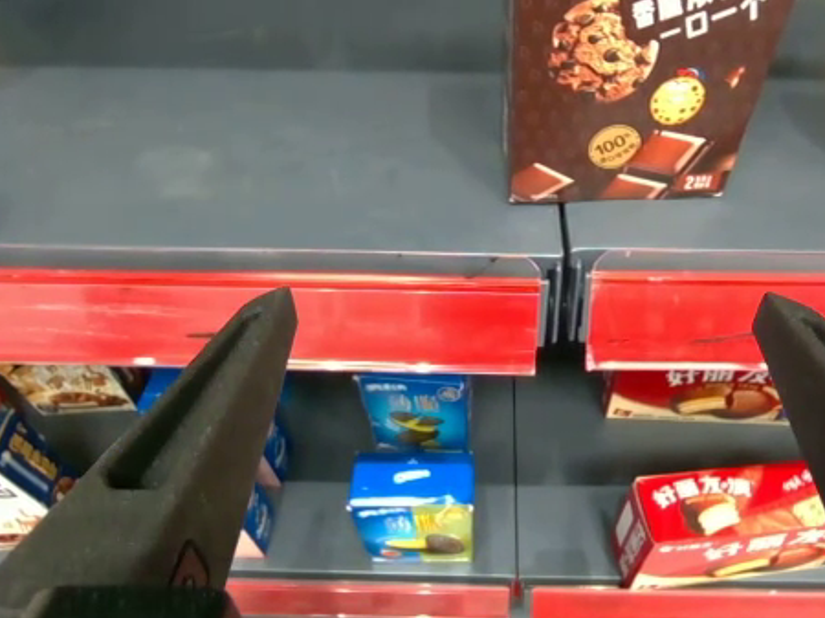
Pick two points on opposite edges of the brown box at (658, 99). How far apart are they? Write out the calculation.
True size ≈ 9.6 cm
Endpoints: (508, 99), (756, 99)
Size in pixels = 756 − 508 = 248 px
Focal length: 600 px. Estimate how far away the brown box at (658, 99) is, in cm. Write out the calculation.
Depth = focal length × true size / size in pixels = 600 × 9.6 / 248 = 23.2 cm
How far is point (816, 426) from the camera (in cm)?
10.2
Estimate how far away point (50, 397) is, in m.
0.654
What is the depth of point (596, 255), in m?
0.240
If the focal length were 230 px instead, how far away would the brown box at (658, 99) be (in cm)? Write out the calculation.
Depth = focal length × true size / size in pixels = 230 × 9.6 / 248 = 8.9 cm
